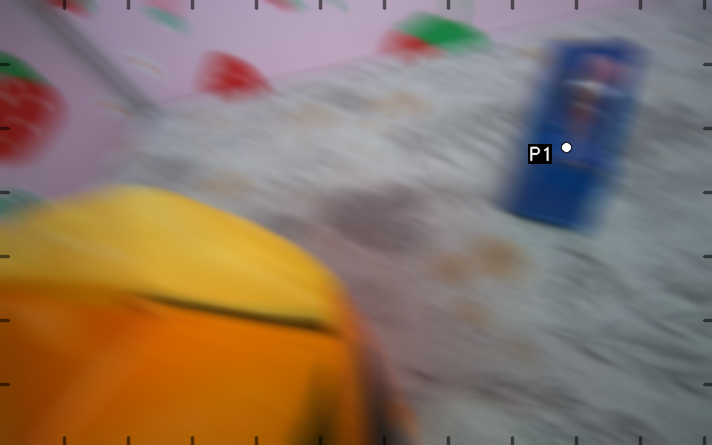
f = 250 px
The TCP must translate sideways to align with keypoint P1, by 16.1cm to the right.
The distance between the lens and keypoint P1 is 18.4cm.
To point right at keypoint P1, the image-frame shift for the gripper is up.
